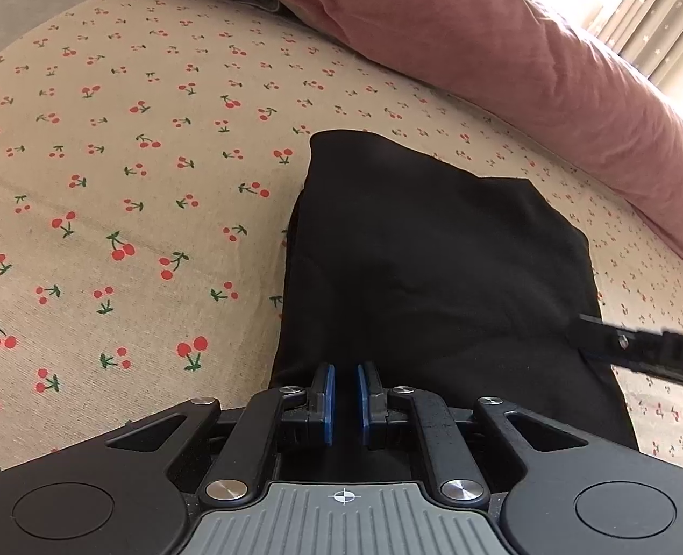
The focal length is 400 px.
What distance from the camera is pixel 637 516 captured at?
0.142 feet

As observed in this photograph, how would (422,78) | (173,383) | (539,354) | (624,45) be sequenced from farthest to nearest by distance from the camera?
(624,45) → (422,78) → (539,354) → (173,383)

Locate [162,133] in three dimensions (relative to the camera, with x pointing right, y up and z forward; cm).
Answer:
(-11.3, 9.0, 22.4)

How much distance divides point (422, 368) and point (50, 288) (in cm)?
16.9

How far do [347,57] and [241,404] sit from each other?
14.52 inches

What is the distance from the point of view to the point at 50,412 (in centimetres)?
11.9

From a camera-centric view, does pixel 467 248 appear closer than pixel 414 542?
No

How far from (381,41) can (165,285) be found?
0.343 m

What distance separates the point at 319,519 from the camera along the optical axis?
54 mm

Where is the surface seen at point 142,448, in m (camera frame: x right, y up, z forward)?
(-0.043, -0.037, 0.074)

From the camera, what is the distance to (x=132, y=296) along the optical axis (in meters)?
0.162

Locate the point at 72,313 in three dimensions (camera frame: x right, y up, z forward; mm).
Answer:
(-116, -16, 145)

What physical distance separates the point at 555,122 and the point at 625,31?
6.443 ft

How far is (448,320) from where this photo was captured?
0.183 meters

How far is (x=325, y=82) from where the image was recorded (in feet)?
1.082

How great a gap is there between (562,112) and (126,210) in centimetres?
45.0

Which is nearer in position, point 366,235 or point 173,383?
point 173,383

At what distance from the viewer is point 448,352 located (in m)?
0.175

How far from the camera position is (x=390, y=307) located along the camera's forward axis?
0.175 meters

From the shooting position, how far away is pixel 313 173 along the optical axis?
0.206 meters

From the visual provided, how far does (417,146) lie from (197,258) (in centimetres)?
21.8

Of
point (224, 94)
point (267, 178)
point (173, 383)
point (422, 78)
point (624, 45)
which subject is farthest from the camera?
point (624, 45)

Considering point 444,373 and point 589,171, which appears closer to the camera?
point 444,373
